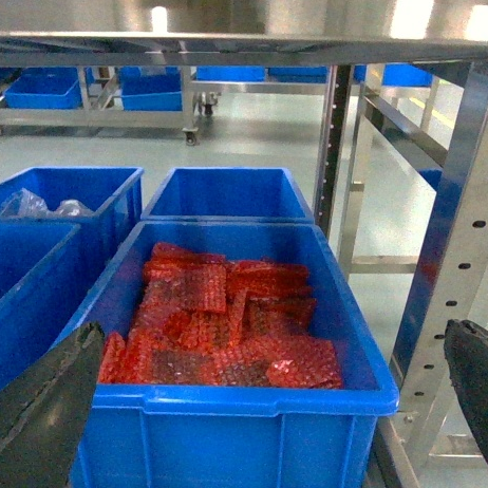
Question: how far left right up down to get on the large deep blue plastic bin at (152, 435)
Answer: left by 4 inches and down by 11 inches

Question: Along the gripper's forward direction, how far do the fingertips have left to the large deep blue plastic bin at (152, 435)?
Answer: about 7 inches

